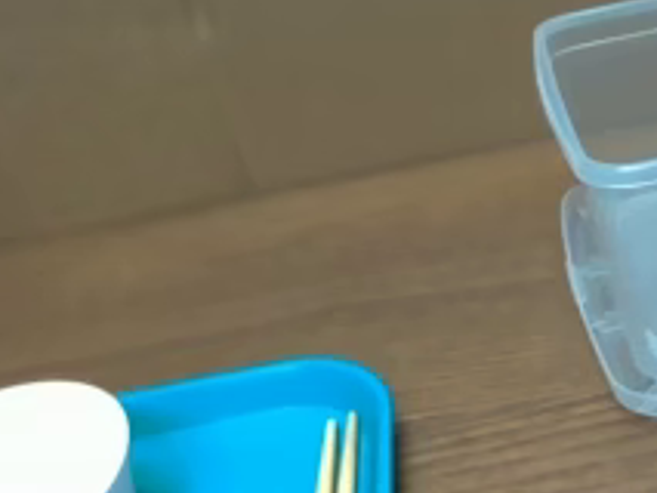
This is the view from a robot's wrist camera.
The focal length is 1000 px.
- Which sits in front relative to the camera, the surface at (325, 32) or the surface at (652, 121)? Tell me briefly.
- The closer one is the surface at (652, 121).
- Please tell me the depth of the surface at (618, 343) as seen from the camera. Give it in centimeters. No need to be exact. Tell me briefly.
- Approximately 41 centimetres.
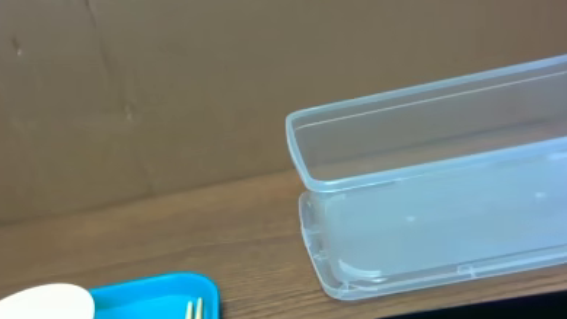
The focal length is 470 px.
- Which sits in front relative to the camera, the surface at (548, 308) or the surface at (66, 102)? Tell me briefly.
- The closer one is the surface at (548, 308).
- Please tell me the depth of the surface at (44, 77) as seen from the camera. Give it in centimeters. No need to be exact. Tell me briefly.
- Approximately 56 centimetres.
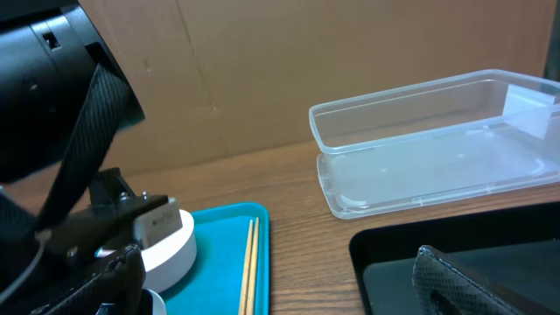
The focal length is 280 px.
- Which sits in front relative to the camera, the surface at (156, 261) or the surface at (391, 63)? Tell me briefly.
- The closer one is the surface at (156, 261).
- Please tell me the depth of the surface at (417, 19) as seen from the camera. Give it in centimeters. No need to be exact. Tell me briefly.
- Approximately 53 centimetres.
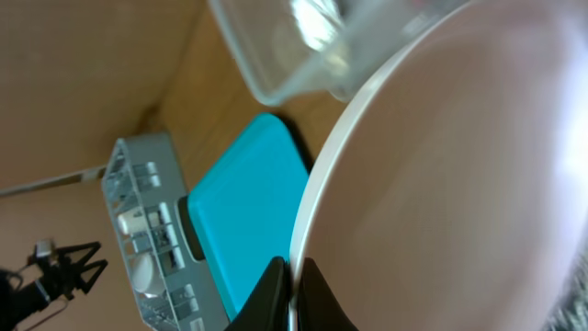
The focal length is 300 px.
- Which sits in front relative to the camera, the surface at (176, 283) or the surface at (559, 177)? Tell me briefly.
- The closer one is the surface at (559, 177).
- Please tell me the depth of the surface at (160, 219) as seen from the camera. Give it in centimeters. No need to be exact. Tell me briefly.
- Approximately 66 centimetres.
